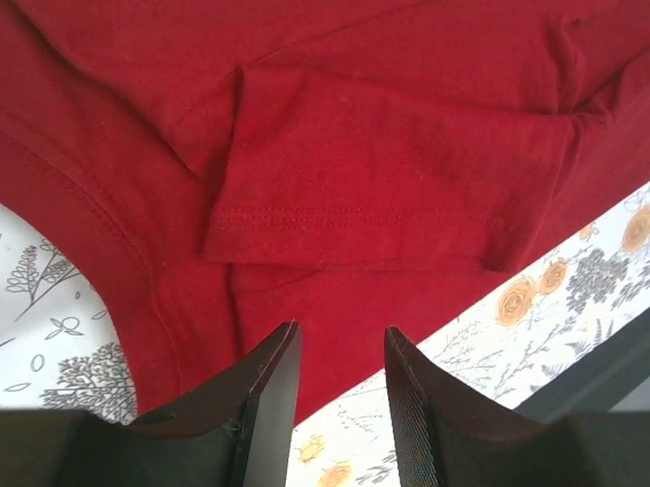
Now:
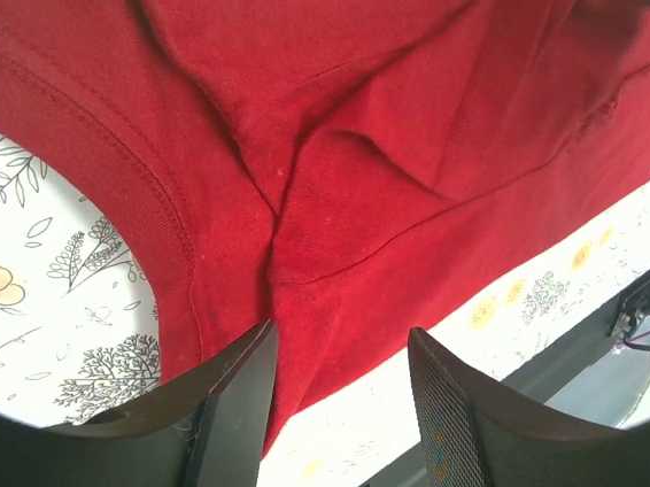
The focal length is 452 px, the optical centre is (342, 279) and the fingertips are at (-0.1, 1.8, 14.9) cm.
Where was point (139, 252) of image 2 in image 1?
[84, 261]
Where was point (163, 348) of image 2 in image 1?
[129, 356]
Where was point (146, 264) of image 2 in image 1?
[94, 273]
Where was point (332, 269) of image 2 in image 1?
[297, 274]
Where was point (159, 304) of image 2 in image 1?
[113, 312]
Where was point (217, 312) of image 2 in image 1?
[190, 319]
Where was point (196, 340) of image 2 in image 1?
[168, 347]
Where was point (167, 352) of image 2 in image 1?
[134, 359]
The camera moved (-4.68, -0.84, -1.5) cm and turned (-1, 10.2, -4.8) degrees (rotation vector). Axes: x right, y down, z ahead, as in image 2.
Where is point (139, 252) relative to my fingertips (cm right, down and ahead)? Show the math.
Match in image 1: (84, 261)
Lens distortion: small
Corrected for the turn = (84, 261) rotated by (1, -10.2, 4.8) degrees = (-33, 222)
Shift in x = -33 - 139 = -172 px
Pixels from centre = -33 - 342 = -375 px
Depth = (focal length × move right - pixels from centre × move ahead) / shift = (452 × (-4.68) - (-375) × (-1.5)) / (-172) = (-2115.36 - 562.5) / (-172) = -2677.86 / (-172) = 15.6 cm
Right of the camera = (x - centre x) × depth / focal length = (139 - 342) × 15.6 / 452 = -7.0 cm
Down from the camera = (y - centre y) × depth / focal length = (252 - 279) × 15.6 / 452 = -0.9 cm
Offset = (right, down, depth) - fingertips = (-7.0, -0.9, 15.6) - (-0.1, 1.8, 14.9) = (-6.9, -2.7, 0.7) cm
Would closing now pinch that exact spot? no
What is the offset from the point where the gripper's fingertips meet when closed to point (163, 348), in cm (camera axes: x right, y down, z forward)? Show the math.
Match in image 1: (129, 356)
Lens distortion: small
Corrected for the turn = (129, 356) rotated by (1, -10.2, 4.8) degrees = (15, 332)
Shift in x = 15 - 163 = -148 px
Pixels from centre = 15 - 342 = -327 px
Depth = (focal length × move right - pixels from centre × move ahead) / shift = (452 × (-4.68) - (-327) × (-1.5)) / (-148) = (-2115.36 - 490.5) / (-148) = -2605.86 / (-148) = 17.6 cm
Right of the camera = (x - centre x) × depth / focal length = (163 - 342) × 17.6 / 452 = -7.0 cm
Down from the camera = (y - centre y) × depth / focal length = (348 - 279) × 17.6 / 452 = 2.7 cm
Offset = (right, down, depth) - fingertips = (-7.0, 2.7, 17.6) - (-0.1, 1.8, 14.9) = (-6.9, 0.9, 2.7) cm
Would closing now pinch that exact spot? no
